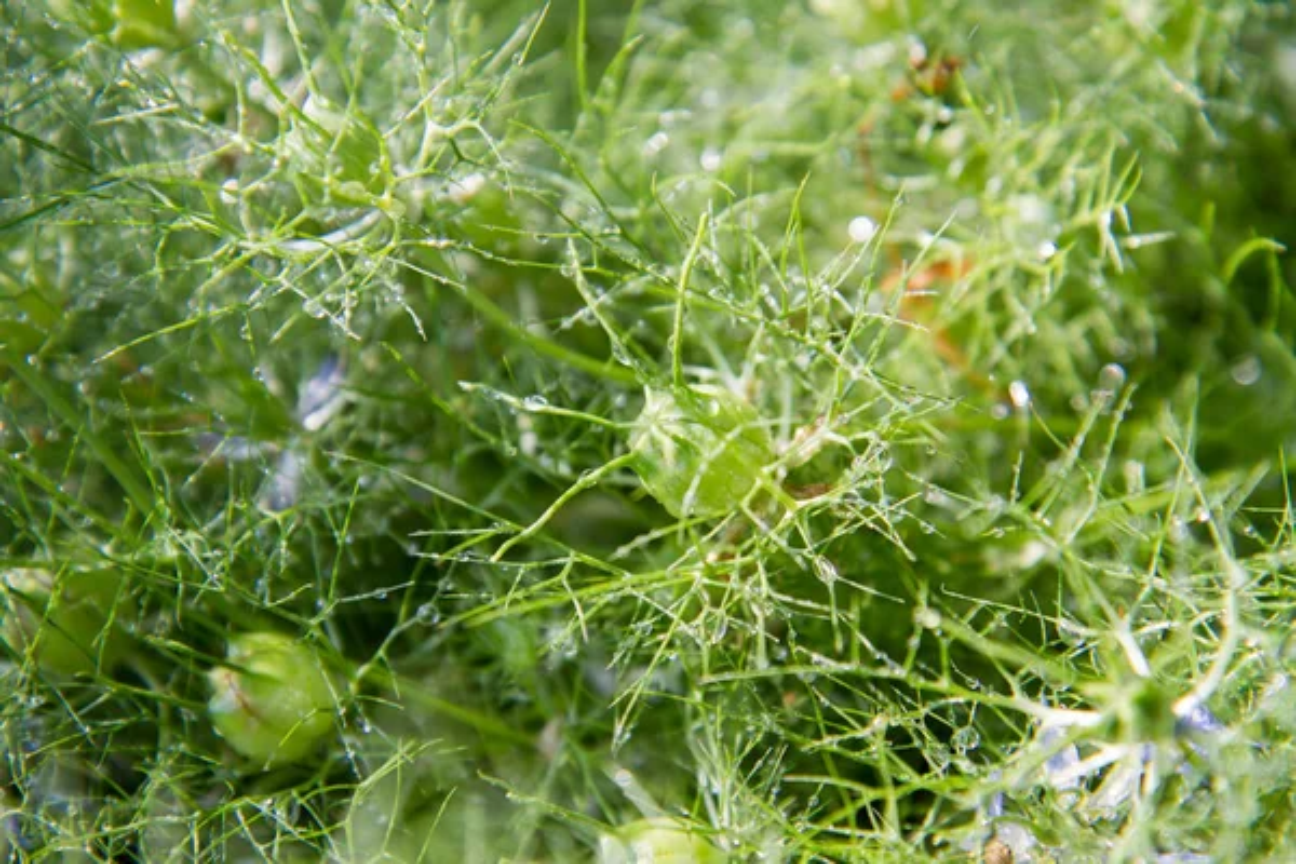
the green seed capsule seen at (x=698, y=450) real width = 1.7 centimeters
